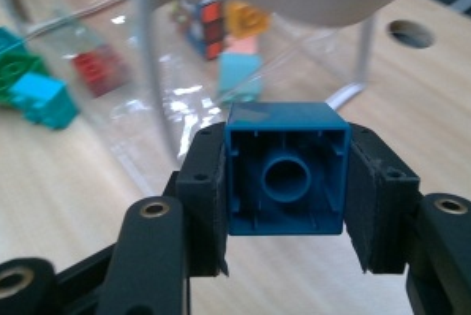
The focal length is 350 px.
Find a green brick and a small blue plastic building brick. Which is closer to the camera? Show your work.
Green brick: at (16, 64), depth ~ 26.1 cm
Small blue plastic building brick: at (41, 98), depth ~ 23.2 cm
Compare the depths: 23.2 < 26.1
Closer: small blue plastic building brick
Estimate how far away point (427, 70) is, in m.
0.33
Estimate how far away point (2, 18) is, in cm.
33.0
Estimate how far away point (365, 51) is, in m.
0.28
